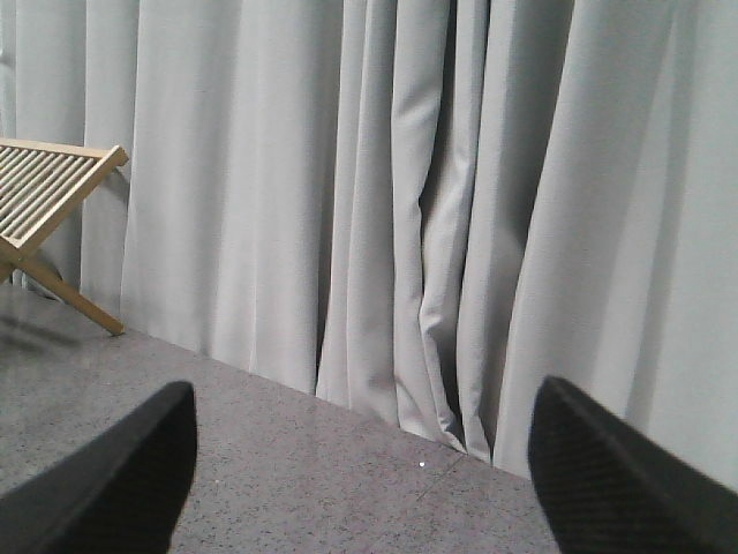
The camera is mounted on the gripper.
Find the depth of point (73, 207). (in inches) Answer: 29.6 inches
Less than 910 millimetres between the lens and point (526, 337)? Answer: yep
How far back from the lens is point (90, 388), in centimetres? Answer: 66.6 centimetres
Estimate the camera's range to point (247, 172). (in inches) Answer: 29.4 inches
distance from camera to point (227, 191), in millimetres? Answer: 777 millimetres
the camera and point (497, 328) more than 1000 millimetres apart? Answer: nope
